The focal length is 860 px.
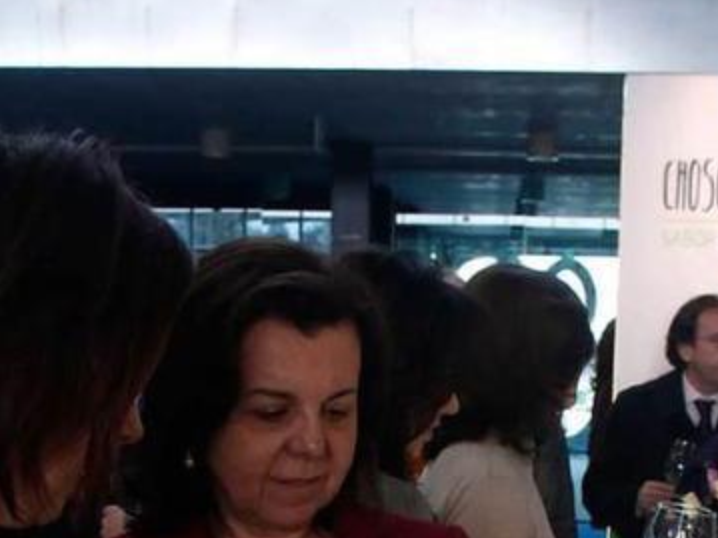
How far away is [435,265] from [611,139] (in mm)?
4740

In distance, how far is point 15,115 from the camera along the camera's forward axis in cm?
558

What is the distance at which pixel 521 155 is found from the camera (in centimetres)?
677

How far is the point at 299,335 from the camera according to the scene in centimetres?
101

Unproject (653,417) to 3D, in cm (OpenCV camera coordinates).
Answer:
(107, 53, 310)

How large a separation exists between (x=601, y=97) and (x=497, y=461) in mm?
3109

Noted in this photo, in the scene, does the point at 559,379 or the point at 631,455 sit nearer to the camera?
the point at 559,379

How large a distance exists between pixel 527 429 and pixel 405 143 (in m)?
4.75

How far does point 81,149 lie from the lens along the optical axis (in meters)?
0.73

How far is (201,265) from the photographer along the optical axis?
110cm

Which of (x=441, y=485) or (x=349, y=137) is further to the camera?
(x=349, y=137)

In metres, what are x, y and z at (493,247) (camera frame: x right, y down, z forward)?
(1.51, -0.26, 9.54)

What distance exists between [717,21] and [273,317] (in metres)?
3.27

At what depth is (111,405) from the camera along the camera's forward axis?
0.73m

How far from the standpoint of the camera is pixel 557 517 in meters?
2.65

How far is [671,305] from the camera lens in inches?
125

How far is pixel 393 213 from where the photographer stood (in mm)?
8314

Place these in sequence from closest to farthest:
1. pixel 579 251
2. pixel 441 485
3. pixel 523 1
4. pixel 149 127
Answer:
1. pixel 441 485
2. pixel 523 1
3. pixel 149 127
4. pixel 579 251

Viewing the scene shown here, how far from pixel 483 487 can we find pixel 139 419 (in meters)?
0.89

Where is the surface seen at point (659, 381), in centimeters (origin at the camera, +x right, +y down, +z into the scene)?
(111, 41, 314)

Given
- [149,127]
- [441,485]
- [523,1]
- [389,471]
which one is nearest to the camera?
[389,471]

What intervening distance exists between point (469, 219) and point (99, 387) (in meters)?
9.14
